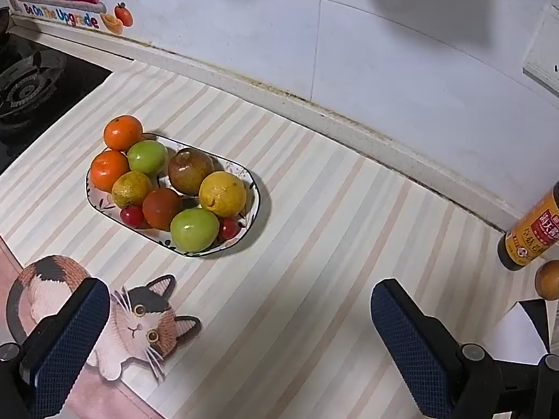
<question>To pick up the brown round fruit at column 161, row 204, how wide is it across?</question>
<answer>Around 4.6 centimetres</answer>
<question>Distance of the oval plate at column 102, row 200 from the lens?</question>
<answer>Around 47.5 centimetres</answer>
